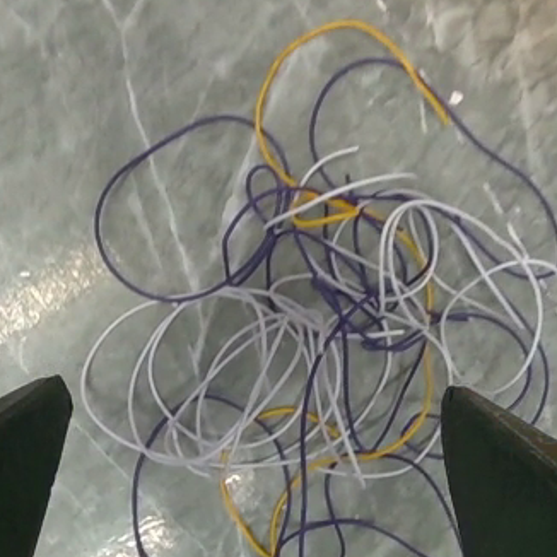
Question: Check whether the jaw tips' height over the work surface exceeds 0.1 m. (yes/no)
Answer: yes

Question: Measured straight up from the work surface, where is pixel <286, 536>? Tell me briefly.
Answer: Its height is 0.000 m.

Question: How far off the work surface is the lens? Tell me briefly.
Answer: The camera is at 0.301 m.

